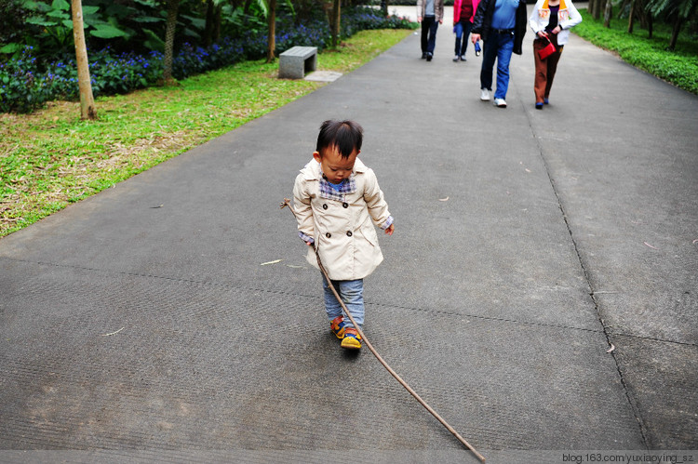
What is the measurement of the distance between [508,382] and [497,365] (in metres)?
0.13

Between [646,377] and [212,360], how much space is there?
6.89 ft

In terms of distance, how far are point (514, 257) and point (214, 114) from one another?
5.37 m

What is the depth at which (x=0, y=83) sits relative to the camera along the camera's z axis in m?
8.38

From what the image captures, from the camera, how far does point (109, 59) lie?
10.3 meters

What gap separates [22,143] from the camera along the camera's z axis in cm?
670

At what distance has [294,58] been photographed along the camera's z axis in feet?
36.9

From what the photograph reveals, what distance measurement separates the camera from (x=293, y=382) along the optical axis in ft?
9.22

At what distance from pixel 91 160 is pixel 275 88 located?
15.4 feet

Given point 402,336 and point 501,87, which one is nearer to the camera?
point 402,336

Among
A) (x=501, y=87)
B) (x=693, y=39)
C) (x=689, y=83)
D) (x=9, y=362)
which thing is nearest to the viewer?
(x=9, y=362)

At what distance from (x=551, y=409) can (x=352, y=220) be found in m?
1.26

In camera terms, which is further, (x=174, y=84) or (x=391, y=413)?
(x=174, y=84)

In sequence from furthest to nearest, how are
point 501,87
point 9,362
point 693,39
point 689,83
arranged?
1. point 693,39
2. point 689,83
3. point 501,87
4. point 9,362

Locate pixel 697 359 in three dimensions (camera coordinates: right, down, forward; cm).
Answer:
(175, 64, 302)

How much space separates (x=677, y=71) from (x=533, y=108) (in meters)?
4.97

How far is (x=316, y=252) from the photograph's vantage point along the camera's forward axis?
10.0ft

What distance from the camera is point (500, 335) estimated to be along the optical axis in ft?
10.6

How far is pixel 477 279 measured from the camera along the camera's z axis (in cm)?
385

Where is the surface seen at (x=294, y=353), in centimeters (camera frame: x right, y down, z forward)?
(-28, 62, 304)

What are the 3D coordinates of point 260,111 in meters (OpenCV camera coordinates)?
(-1.28, -1.74, 8.64)

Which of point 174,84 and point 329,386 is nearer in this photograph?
point 329,386

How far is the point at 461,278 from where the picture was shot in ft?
12.7
